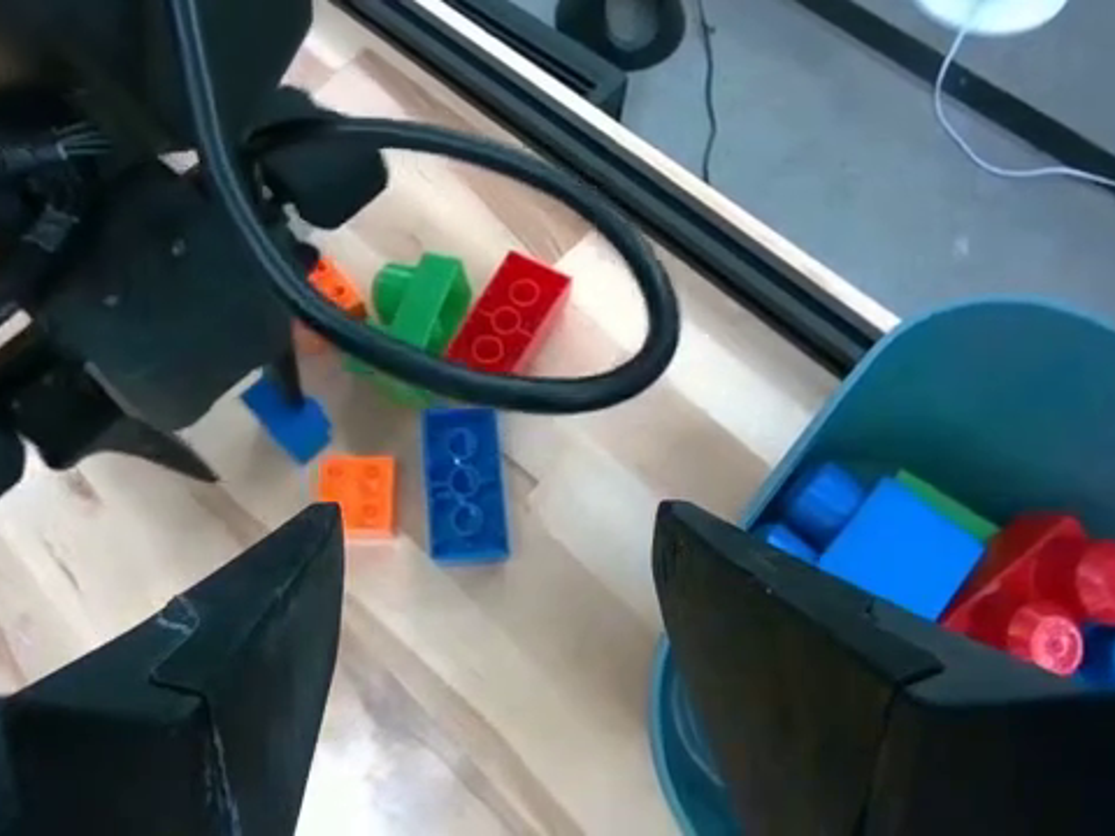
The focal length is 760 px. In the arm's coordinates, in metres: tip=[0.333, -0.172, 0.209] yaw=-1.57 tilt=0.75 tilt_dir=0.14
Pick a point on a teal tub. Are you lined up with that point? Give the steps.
Teal tub: pixel (1009, 398)
Going straight down, the gripper lands at: (539, 654)
Offset right in the image ≈ 0.157 m
Offset up in the image ≈ 0.072 m
Image right, in the arm's axes = (cos(yaw), sin(yaw)) = (cos(-1.57), sin(-1.57)) = (0.001, -1.000)
Image up, in the arm's axes = (-sin(yaw), cos(yaw)) = (1.000, 0.001)
Move = offset right × image right + offset up × image up = 0.157 × (0.001, -1.000) + 0.072 × (1.000, 0.001) = (0.072, -0.157) m
New position = tip + move = (0.333, -0.172) + (0.072, -0.157) = (0.405, -0.329) m
Distance to move = √(0.072² + (-0.157)²) = 0.173 m
Lined up (within 0.02 m)? 0.173 ≥ 0.02, so no
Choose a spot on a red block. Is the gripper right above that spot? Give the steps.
Red block: pixel (502, 333)
Going straight down, the gripper lands at: (539, 654)
Offset right in the image ≈ -0.009 m
Offset up in the image ≈ 0.133 m
Image right, in the arm's axes = (cos(yaw), sin(yaw)) = (cos(-1.57), sin(-1.57)) = (0.001, -1.000)
Image up, in the arm's axes = (-sin(yaw), cos(yaw)) = (1.000, 0.001)
Move = offset right × image right + offset up × image up = -0.009 × (0.001, -1.000) + 0.133 × (1.000, 0.001) = (0.133, 0.009) m
New position = tip + move = (0.333, -0.172) + (0.133, 0.009) = (0.466, -0.163) m
Distance to move = √(0.133² + 0.009²) = 0.133 m
Lined up (within 0.02 m)? 0.133 ≥ 0.02, so no
